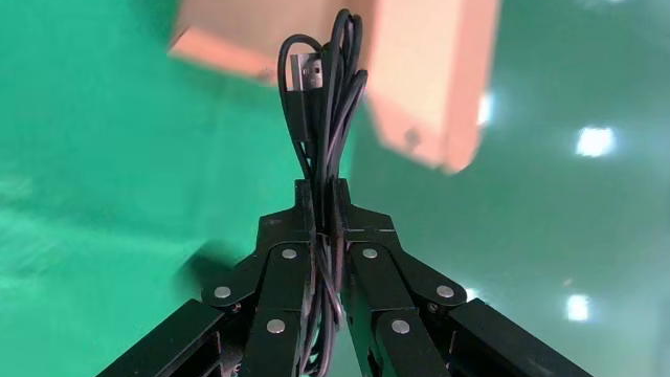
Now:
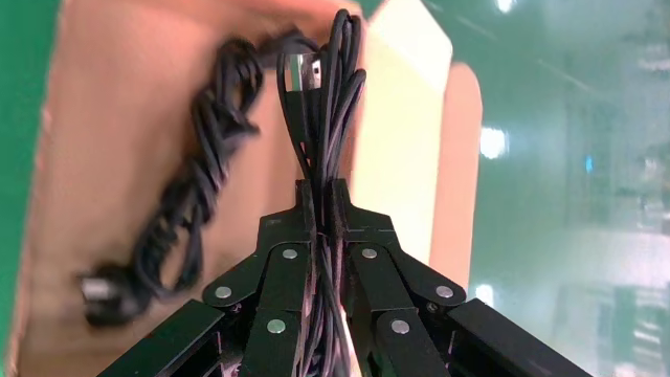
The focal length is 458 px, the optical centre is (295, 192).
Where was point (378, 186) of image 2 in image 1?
[409, 3]
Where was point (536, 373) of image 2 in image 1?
on the gripper
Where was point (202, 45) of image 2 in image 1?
out of view
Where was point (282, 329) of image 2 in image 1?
on the gripper
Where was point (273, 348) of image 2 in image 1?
on the gripper
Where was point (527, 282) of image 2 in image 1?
[549, 130]
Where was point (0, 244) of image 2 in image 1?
out of view
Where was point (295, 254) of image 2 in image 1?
on the gripper
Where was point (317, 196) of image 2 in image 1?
on the gripper
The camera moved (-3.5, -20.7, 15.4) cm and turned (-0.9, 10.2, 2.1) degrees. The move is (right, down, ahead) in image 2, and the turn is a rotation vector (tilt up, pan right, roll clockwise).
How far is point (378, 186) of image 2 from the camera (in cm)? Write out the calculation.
Same point in image 1: (409, 3)
Lens distortion: small
Corrected for the turn = (409, 3) rotated by (0.9, -10.2, -2.1) degrees = (319, -3)
Disparity in y = -3 - 186 = -189 px
Pixels from centre = -3 - 192 = -195 px
Depth = (focal length * move down - pixels from centre * move ahead) / disparity = (458 * (-20.7) - (-195) * 15.4) / (-189) = (-9480.6 - (-3003)) / (-189) = -6477.6 / (-189) = 34.3 cm
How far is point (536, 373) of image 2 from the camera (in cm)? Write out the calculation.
Same point in image 1: it moves with the camera, so can't triangulate
Depth by eye ≈ 8.0 cm
